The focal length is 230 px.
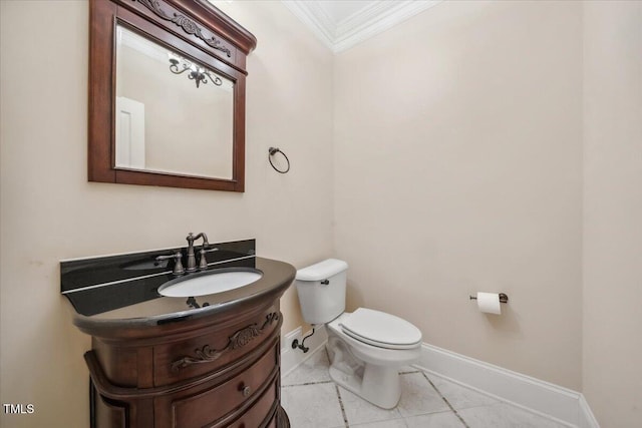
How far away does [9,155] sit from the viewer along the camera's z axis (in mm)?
674

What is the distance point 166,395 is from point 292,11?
2.13m

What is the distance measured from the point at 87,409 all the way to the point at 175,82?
1.31 m

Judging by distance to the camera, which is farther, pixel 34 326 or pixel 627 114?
pixel 627 114

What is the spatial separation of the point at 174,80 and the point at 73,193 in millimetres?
618

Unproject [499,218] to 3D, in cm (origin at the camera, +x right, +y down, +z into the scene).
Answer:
(106, 2, 138)

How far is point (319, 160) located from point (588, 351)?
1.88m

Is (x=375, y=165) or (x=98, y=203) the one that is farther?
(x=375, y=165)

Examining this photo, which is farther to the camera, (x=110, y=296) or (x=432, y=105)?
(x=432, y=105)

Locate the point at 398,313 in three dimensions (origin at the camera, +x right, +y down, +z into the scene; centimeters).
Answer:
(58, 74, 174)

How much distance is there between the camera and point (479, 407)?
4.34 ft

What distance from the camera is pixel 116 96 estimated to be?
86 cm

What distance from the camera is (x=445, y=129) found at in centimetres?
154

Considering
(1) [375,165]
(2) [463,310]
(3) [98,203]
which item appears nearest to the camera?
(3) [98,203]

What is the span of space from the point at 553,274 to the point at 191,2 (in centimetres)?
223

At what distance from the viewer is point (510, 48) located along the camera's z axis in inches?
52.7

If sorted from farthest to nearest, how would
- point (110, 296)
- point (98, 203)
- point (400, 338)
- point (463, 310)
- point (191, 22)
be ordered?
point (463, 310)
point (400, 338)
point (191, 22)
point (98, 203)
point (110, 296)

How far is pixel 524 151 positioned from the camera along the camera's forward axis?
4.28ft

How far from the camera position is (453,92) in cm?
151

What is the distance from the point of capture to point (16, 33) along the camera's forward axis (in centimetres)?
68

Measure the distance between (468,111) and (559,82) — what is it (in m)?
0.40

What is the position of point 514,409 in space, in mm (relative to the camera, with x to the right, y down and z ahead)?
(1090, 1104, 1310)

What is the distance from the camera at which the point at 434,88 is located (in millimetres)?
1574
